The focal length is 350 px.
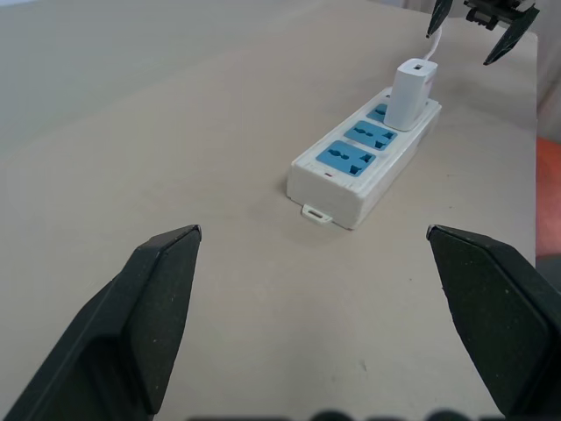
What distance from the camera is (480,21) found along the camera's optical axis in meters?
0.349

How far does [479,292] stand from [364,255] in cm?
14.2

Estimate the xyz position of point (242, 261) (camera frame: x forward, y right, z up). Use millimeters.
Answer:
(209, -23, -30)

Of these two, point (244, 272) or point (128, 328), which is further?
point (244, 272)

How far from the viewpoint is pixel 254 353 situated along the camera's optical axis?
168 millimetres

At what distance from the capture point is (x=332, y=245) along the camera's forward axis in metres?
0.225

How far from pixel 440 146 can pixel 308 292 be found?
0.212 m

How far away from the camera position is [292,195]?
25.0 centimetres

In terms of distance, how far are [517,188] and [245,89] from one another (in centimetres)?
27.5

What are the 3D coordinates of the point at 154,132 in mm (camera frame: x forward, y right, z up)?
(303, -110, 71)

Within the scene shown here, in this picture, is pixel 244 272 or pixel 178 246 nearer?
pixel 178 246

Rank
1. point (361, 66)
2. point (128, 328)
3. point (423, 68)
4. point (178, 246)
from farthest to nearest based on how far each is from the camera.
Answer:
point (361, 66)
point (423, 68)
point (178, 246)
point (128, 328)

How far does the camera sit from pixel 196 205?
241 millimetres

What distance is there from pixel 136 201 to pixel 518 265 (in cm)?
22.6

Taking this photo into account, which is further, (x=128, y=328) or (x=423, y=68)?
(x=423, y=68)

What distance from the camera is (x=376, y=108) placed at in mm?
298

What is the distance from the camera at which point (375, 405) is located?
15.4 cm

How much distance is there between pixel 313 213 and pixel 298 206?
0.040 ft

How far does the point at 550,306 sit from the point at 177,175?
0.242 meters

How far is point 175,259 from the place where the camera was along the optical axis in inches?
3.26

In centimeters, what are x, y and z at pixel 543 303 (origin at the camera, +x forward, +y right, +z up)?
(6.2, 4.8, -1.6)

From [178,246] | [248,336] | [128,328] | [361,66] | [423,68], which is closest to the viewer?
[128,328]

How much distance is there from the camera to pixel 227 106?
34.4 cm
